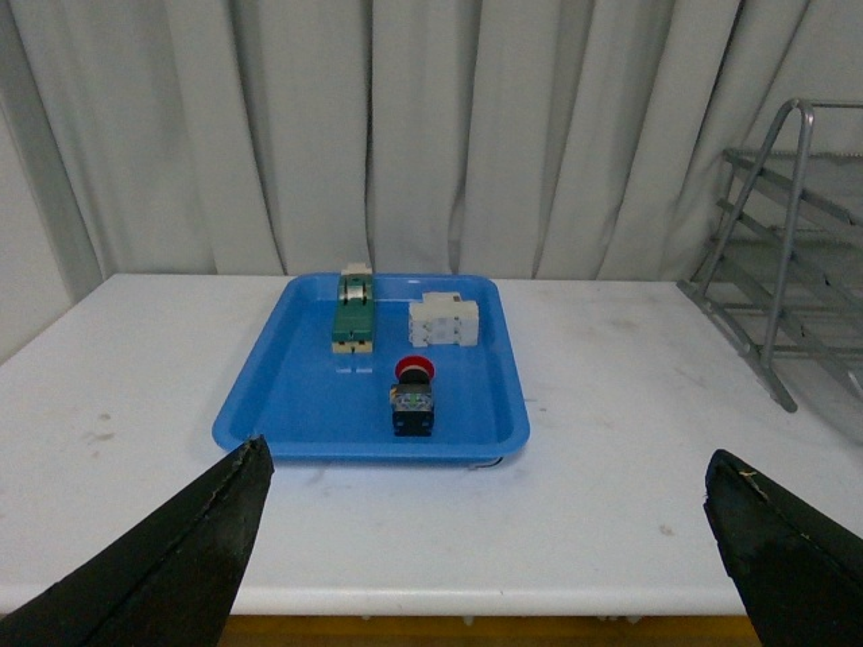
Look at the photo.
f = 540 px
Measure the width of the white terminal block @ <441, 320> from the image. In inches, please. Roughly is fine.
3 inches
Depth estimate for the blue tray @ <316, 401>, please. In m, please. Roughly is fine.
0.53 meters
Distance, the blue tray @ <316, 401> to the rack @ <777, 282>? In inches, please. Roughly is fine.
19 inches
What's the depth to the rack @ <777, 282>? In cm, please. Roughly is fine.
53 centimeters
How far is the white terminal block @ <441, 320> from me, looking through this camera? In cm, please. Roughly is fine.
60 centimeters
